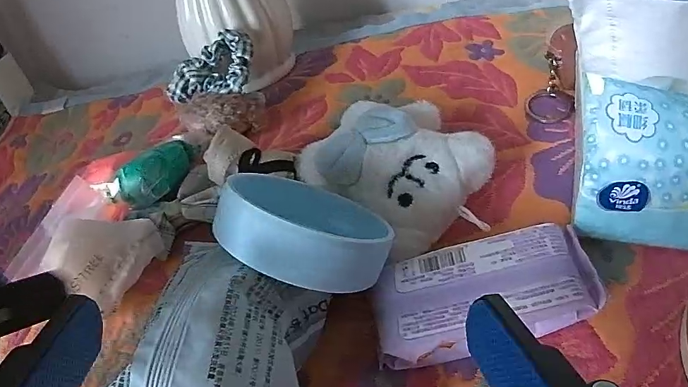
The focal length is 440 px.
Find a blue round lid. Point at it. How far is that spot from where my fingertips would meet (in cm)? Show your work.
Where the fingertips would meet: pixel (284, 293), depth ≈ 12.9 cm
Blue round lid: pixel (302, 236), depth ≈ 13.3 cm
Ahead = object depth − fingertip depth = 13.3 − 12.9 = 0.4 cm
Right of the fingertips ≈ 0.6 cm
Down from the fingertips ≈ -1.7 cm
Distance = √(ahead² + right² + down²) = √(0.4² + 0.6² + (-1.7)²) = 1.8 cm
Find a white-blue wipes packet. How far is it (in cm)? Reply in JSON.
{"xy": [206, 364], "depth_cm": 11.2}
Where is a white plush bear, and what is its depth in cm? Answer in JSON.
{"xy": [407, 166], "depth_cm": 18.0}
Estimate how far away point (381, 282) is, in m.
0.158
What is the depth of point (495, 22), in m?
0.303
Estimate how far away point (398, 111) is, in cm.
20.1
